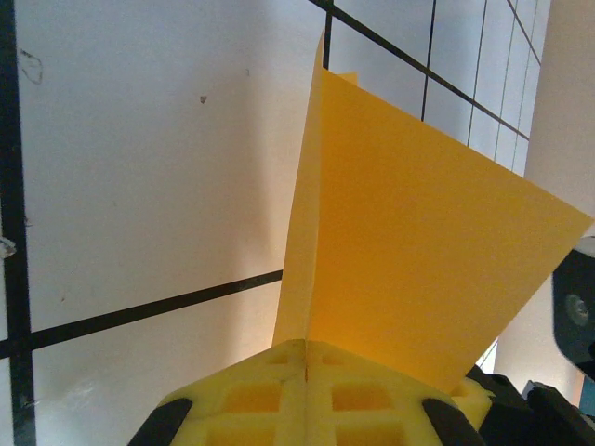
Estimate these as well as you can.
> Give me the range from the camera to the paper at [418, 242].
Looks like 100 mm.
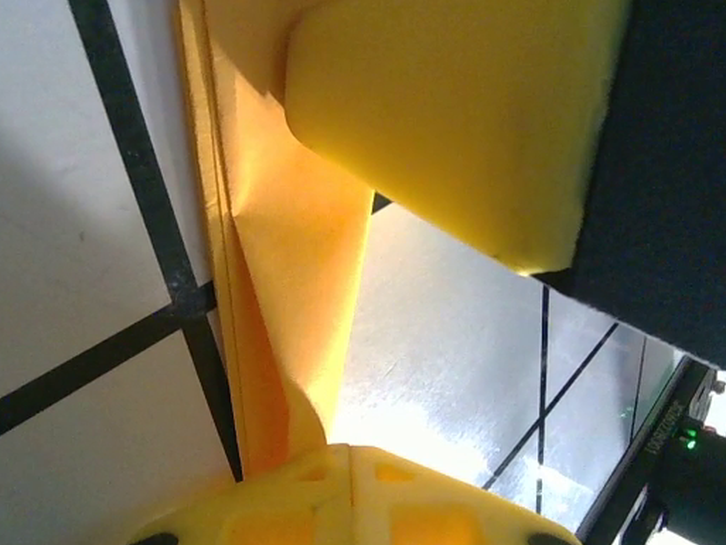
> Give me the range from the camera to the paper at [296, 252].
Looks like 80 mm.
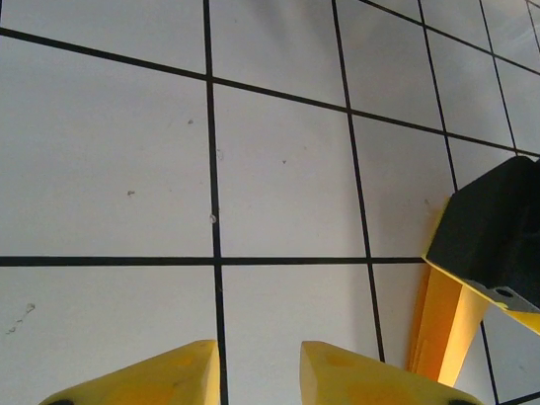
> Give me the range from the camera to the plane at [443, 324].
Looks like 233 mm.
